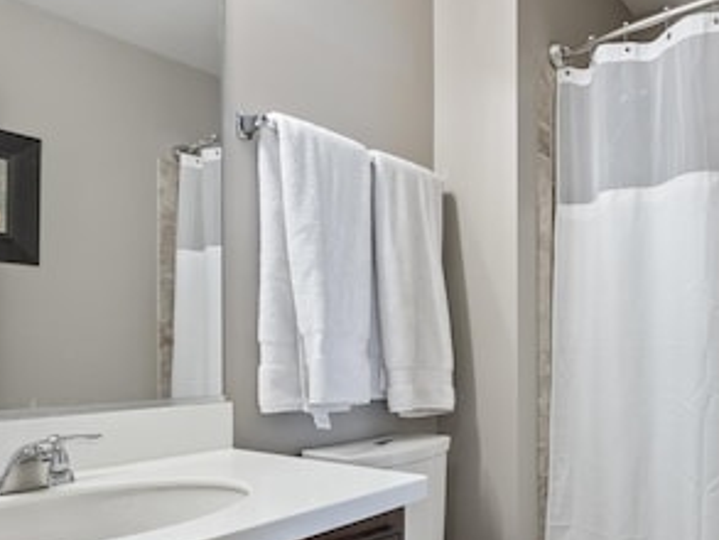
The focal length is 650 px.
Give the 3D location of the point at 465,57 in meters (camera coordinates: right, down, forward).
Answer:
(0.34, -0.64, 2.06)

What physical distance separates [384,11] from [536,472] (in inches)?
57.0

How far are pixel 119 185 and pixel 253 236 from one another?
297mm

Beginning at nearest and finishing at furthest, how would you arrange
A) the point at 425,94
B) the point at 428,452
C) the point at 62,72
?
1. the point at 62,72
2. the point at 428,452
3. the point at 425,94

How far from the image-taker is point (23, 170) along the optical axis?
1.33 metres

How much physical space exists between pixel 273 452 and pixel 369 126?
919 mm

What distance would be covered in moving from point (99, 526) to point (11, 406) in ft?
0.86

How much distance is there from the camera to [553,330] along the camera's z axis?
1.93 meters

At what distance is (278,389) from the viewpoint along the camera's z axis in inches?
60.1

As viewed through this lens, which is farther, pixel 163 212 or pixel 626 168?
pixel 626 168

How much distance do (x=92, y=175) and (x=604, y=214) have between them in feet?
4.27

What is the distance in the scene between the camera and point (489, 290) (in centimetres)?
192

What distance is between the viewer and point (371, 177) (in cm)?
177

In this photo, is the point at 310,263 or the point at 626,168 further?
the point at 626,168

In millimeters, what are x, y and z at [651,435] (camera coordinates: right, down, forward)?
(839, 473, 1691)

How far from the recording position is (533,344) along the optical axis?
1938 mm

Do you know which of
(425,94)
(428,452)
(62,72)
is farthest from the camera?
(425,94)

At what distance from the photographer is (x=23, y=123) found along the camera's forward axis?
1339mm

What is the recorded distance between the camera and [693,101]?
67.2 inches

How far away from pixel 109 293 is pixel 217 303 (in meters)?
0.22

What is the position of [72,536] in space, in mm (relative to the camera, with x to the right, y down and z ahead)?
(-451, 441, 1144)

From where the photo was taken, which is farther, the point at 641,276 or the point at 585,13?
the point at 585,13

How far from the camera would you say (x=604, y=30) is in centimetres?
238
